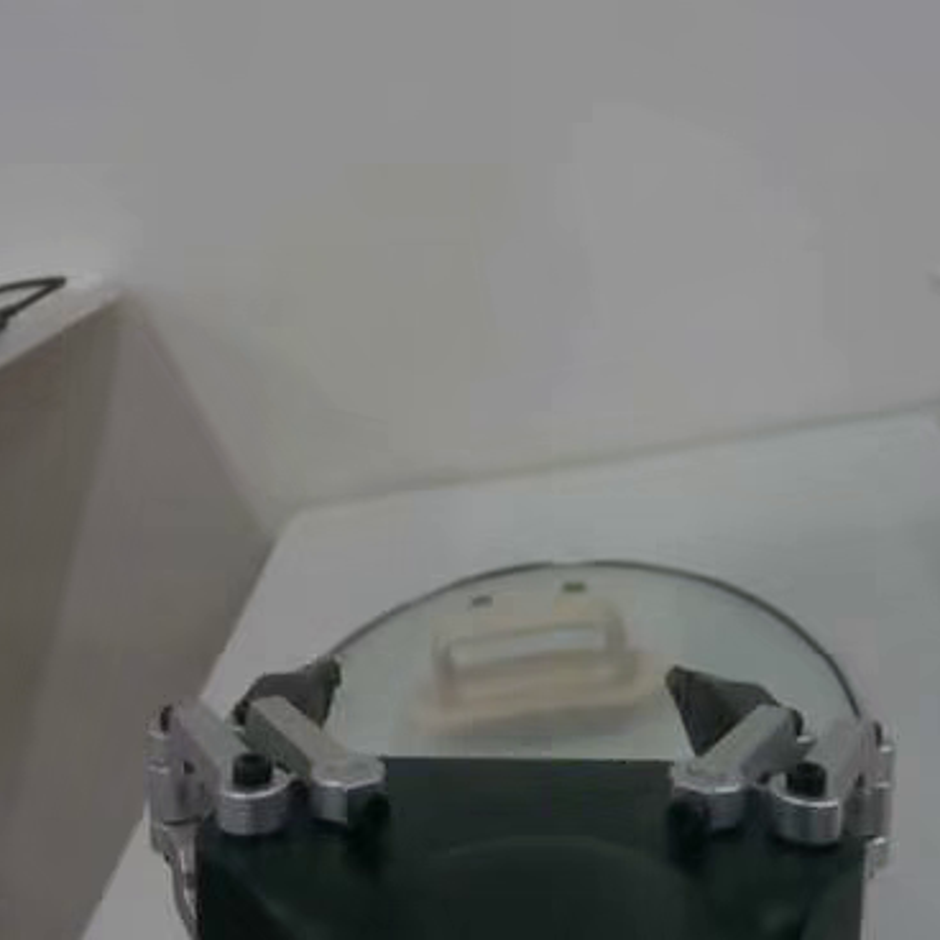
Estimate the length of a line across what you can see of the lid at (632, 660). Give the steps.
Physical span ≈ 25.6 cm
Endpoints: (337, 655), (837, 665)
Span in pixels = √((837 − 337)² + (665 − 655)²) = 500 px
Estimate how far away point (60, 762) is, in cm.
77.1
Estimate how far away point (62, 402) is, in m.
0.624
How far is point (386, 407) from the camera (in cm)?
62.4
